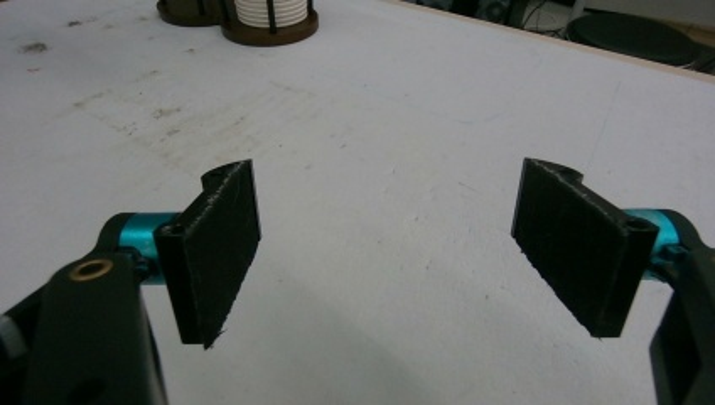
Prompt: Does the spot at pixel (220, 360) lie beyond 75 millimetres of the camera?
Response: Yes

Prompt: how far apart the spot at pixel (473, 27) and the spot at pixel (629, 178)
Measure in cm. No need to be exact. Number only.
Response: 26

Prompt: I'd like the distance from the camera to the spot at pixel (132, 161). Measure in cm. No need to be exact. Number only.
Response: 25

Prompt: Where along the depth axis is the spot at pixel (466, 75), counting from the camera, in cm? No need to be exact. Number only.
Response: 34

